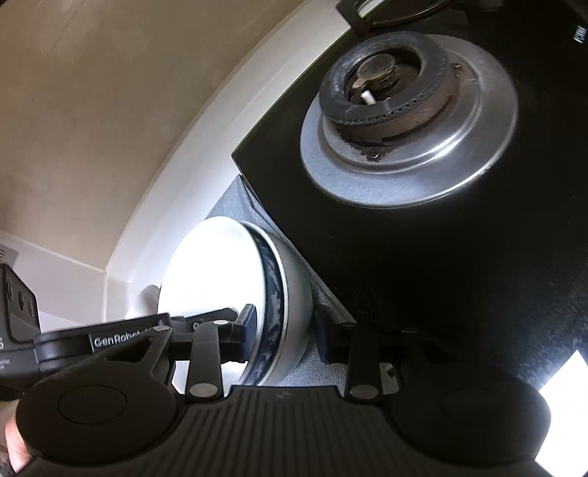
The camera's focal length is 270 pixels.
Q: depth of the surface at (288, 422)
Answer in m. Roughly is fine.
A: 0.05 m
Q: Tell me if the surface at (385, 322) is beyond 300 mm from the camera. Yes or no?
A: no
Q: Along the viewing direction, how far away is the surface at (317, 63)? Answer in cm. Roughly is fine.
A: 31 cm
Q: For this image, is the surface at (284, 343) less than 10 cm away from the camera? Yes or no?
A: no
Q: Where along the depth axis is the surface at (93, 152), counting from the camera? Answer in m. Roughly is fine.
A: 0.34 m
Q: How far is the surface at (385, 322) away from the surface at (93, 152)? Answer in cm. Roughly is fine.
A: 46 cm
